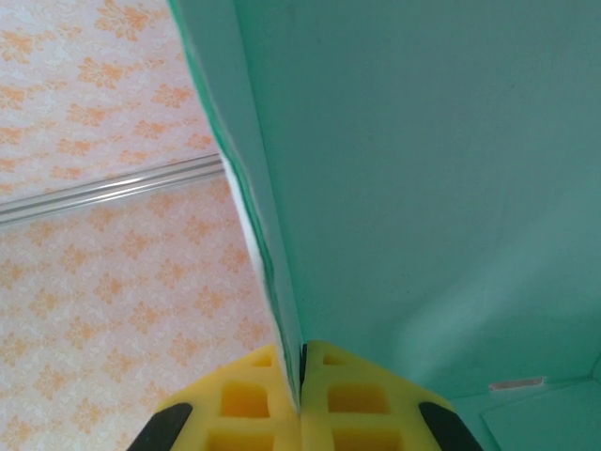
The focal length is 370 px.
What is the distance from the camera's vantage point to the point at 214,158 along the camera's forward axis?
0.724 metres

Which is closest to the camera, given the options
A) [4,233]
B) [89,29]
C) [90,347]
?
[89,29]

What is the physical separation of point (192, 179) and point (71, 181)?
0.727ft

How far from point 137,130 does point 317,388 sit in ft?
2.002

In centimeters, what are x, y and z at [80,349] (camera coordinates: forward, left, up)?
(66.3, 40.8, -23.2)

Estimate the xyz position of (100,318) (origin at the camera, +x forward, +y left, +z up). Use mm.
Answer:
(676, 378, -179)

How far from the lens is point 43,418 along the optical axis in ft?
2.084

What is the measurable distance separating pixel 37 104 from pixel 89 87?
7.5 centimetres

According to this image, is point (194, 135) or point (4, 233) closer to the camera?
point (194, 135)

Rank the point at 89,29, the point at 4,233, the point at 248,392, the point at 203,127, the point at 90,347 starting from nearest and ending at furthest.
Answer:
the point at 248,392 → the point at 89,29 → the point at 203,127 → the point at 90,347 → the point at 4,233

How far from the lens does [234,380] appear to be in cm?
7.1

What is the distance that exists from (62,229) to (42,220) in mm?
47

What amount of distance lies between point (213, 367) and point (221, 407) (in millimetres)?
646

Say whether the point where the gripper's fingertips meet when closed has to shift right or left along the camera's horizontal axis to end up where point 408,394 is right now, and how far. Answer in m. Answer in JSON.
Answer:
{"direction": "right", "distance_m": 0.018}

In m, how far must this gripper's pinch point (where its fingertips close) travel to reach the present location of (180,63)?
0.472

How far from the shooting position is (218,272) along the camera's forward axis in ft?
2.284

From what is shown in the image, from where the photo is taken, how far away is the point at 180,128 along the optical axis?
607 millimetres

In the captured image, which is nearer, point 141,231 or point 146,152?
point 146,152

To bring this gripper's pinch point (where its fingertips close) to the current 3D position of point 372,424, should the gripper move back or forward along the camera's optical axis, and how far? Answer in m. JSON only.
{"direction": "back", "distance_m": 0.036}

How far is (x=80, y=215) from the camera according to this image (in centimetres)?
72.6

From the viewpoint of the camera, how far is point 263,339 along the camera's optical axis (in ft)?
2.178

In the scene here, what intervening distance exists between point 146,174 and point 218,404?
0.724 m

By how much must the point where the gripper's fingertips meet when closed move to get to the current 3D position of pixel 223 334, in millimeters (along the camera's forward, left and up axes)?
(574, 148, -170)

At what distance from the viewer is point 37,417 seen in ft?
2.087

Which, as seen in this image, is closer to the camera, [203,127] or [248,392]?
[248,392]

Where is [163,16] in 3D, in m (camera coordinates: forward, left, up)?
(0.394, 0.152, 0.223)

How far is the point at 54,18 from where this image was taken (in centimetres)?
36.8
